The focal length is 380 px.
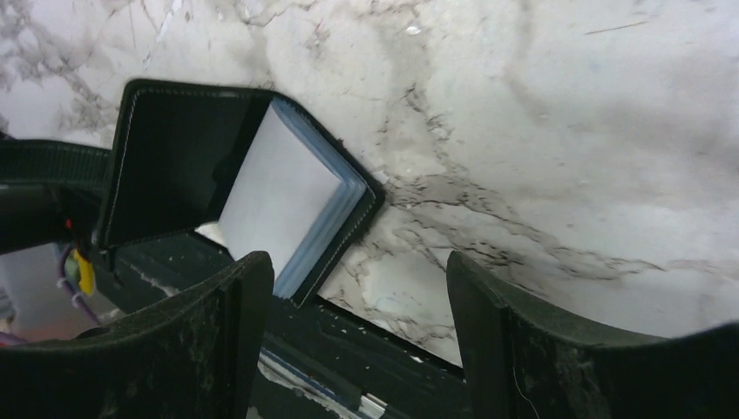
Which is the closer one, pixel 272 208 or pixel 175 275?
pixel 272 208

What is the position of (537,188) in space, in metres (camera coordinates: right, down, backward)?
(0.066, -0.009, -0.150)

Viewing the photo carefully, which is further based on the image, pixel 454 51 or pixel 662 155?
pixel 454 51

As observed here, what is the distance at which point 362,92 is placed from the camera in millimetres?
182

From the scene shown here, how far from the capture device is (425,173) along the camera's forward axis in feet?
0.57

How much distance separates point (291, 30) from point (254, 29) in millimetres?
27

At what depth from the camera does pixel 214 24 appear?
22.2 centimetres

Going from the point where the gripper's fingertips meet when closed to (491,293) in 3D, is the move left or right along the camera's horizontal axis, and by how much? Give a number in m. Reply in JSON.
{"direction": "right", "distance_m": 0.036}

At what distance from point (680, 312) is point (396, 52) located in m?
0.15

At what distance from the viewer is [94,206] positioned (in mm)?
354

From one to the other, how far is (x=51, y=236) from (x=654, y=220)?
491mm

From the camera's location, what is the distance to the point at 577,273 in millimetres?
150

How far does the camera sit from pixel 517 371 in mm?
75

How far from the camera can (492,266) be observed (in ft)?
0.55

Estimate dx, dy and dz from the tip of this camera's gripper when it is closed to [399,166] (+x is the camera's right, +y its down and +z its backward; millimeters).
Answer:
(18, -40, -31)

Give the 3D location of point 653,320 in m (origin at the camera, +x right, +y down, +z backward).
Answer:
(0.105, 0.041, -0.140)

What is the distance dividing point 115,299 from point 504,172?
408 millimetres

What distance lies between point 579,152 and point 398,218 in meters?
0.08

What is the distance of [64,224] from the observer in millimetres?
382

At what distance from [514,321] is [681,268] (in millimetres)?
94

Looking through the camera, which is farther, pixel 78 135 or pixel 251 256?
pixel 78 135

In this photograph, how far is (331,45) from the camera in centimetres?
18.4

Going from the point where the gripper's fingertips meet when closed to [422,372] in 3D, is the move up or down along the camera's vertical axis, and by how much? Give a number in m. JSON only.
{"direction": "down", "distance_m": 0.068}

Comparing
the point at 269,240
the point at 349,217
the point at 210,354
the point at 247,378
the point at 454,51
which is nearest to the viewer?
the point at 210,354

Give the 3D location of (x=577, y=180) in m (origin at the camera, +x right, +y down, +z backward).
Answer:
(0.078, -0.012, -0.142)

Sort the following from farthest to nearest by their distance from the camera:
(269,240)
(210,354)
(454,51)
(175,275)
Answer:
(175,275) → (269,240) → (454,51) → (210,354)

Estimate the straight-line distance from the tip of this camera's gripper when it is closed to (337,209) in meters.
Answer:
0.04
